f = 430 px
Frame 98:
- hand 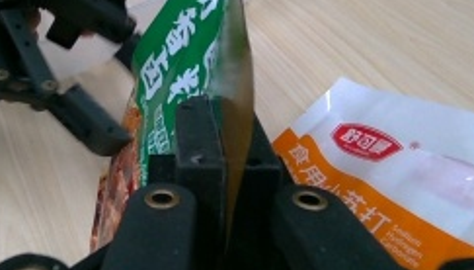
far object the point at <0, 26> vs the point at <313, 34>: The point at <313, 34>
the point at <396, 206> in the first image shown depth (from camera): 23 cm
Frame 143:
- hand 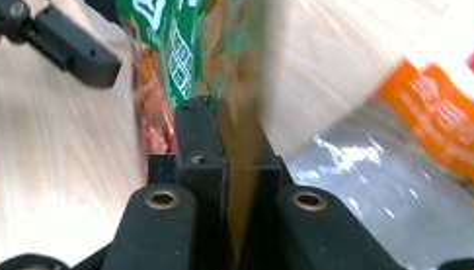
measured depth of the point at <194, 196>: 7 cm
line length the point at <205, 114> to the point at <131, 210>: 4 cm
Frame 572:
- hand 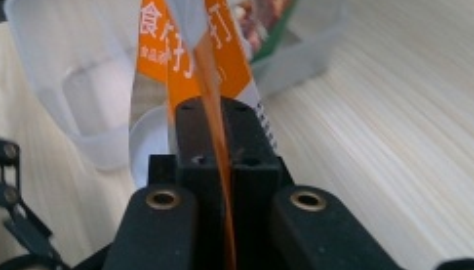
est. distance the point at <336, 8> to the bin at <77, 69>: 23 cm
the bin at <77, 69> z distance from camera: 37 cm
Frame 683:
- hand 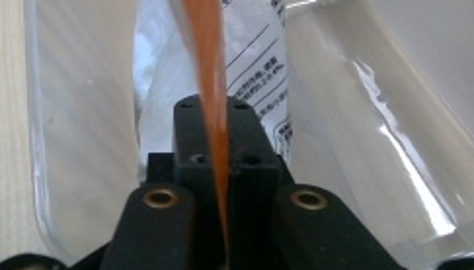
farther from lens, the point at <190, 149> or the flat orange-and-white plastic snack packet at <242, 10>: The flat orange-and-white plastic snack packet at <242, 10>
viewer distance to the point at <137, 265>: 6 cm
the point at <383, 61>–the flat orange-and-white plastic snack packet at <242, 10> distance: 11 cm
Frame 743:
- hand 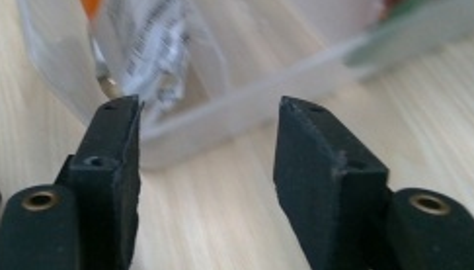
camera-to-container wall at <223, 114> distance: 19 cm
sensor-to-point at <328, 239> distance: 8 cm
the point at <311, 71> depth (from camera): 19 cm
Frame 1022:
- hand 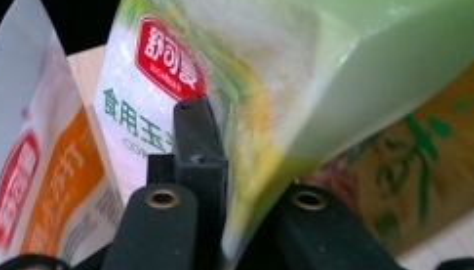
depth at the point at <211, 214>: 8 cm
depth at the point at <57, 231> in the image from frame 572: 28 cm
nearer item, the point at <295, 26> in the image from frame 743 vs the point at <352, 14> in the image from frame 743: The point at <352, 14> in the image from frame 743
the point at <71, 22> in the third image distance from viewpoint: 34 cm
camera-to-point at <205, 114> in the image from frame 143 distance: 10 cm
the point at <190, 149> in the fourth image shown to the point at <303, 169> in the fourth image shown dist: 11 cm
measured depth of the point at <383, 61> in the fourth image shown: 21 cm
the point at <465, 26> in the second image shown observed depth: 24 cm
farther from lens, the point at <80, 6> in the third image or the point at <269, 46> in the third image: The point at <80, 6> in the third image
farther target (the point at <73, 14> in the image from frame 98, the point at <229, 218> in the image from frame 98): The point at <73, 14> in the image from frame 98
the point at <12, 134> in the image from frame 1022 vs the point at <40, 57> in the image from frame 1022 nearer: The point at <12, 134> in the image from frame 1022
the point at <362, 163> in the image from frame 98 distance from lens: 26 cm
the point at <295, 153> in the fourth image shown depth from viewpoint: 19 cm
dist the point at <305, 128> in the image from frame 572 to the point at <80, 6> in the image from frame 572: 21 cm
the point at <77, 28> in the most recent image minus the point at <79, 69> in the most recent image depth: 50 cm
